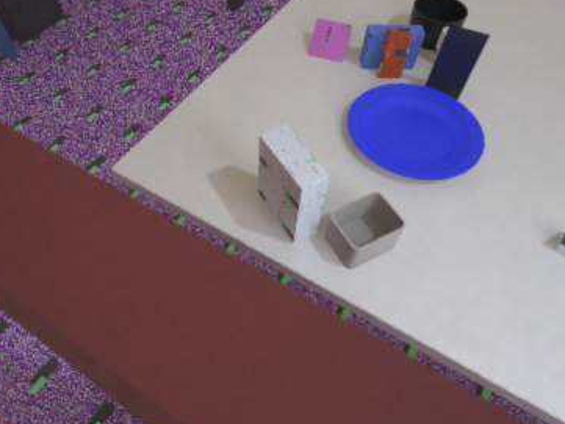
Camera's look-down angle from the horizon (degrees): 56
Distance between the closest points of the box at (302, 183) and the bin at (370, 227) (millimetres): 12
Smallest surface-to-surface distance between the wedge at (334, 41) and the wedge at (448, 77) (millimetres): 184
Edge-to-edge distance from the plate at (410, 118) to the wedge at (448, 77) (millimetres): 14
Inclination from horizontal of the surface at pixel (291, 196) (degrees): 90
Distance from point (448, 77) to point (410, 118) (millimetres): 116
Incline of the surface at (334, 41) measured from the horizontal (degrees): 38
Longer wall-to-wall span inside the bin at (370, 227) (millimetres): 90
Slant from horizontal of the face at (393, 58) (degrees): 79
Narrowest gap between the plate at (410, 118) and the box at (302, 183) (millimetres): 158
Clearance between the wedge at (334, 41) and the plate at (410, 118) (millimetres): 119
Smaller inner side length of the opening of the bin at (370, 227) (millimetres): 69
